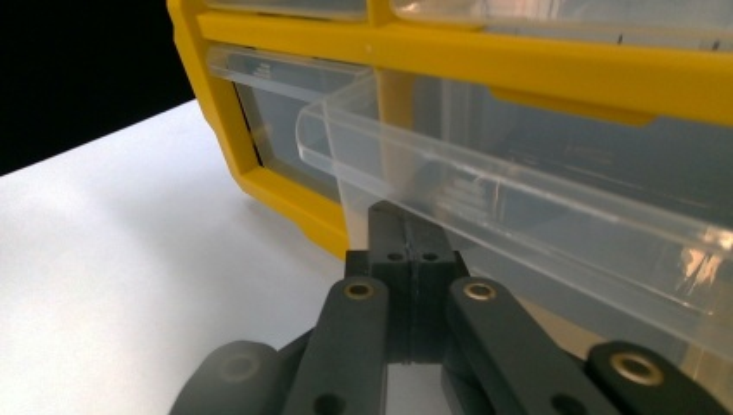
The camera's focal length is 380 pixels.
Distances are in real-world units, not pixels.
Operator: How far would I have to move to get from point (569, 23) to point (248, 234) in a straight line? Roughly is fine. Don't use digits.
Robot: Two hundred one millimetres.
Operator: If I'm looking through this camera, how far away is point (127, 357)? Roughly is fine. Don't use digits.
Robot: One hundred seventy-four millimetres.
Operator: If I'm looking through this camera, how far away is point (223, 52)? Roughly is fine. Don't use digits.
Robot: One hundred ninety-one millimetres.
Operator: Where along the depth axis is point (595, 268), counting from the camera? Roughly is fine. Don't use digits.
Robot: Sixty-five millimetres.
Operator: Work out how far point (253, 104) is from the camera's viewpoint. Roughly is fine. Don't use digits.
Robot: Two hundred fifteen millimetres.
